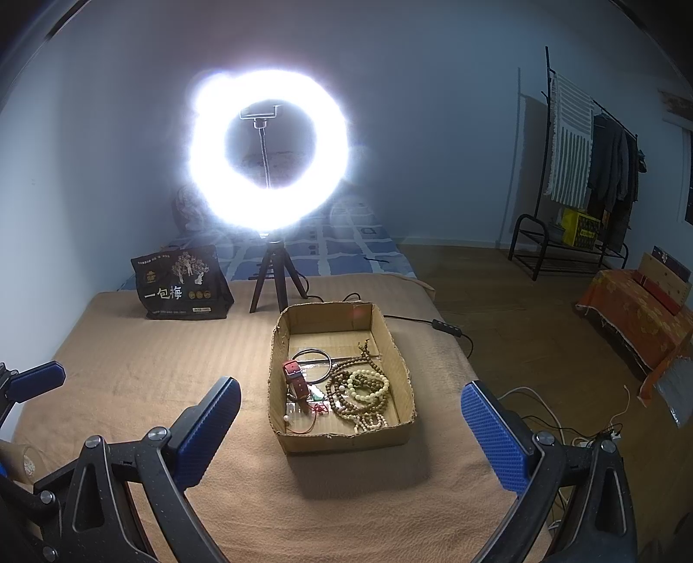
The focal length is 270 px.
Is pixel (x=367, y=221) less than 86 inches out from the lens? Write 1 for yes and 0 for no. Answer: 1
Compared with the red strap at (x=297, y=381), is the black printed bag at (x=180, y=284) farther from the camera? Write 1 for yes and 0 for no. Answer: 1
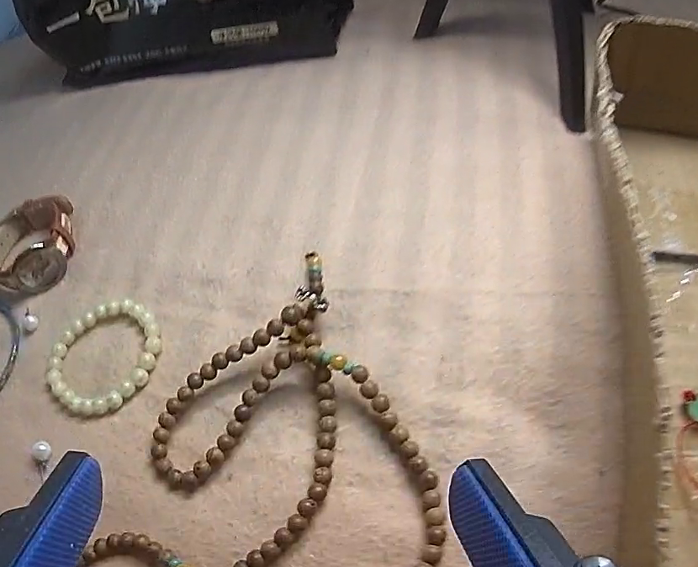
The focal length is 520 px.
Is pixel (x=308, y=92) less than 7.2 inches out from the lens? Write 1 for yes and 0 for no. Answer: 0
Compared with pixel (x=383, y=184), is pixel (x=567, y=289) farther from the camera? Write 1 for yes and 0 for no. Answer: 0
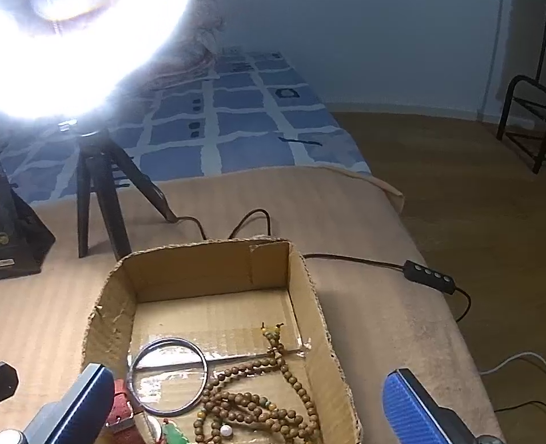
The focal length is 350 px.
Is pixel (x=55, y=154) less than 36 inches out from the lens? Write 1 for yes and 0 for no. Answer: 1
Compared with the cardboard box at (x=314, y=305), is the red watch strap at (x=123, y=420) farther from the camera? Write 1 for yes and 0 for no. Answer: 0
